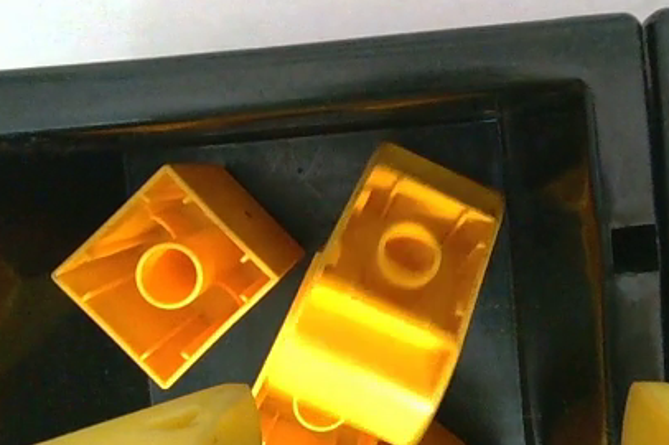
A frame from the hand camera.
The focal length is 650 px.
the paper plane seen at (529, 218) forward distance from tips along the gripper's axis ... no paper plane visible
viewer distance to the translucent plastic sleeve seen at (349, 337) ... not in frame
